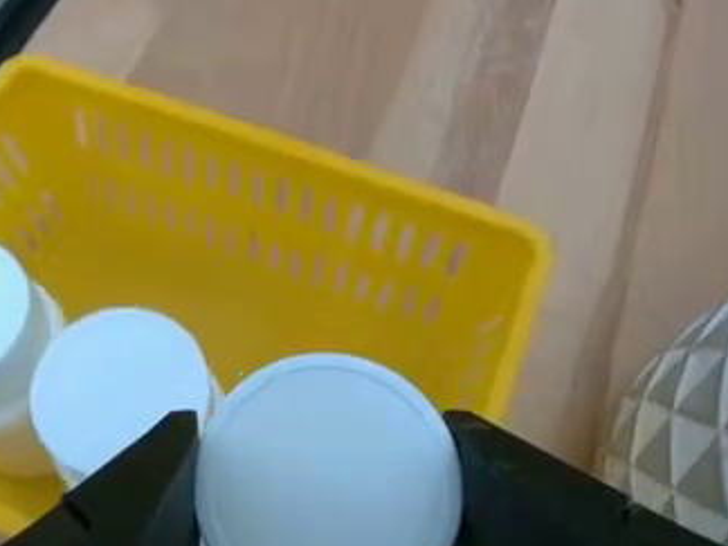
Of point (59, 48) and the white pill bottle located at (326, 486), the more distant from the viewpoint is point (59, 48).
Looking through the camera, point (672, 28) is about 315 mm away.
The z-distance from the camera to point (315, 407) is 109 mm.
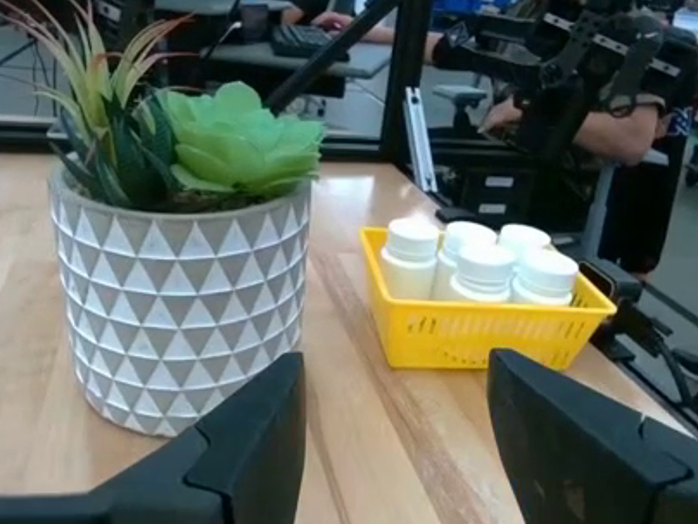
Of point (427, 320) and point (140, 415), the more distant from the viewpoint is point (427, 320).
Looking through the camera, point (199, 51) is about 1184 mm away.
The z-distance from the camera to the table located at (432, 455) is 298 mm.
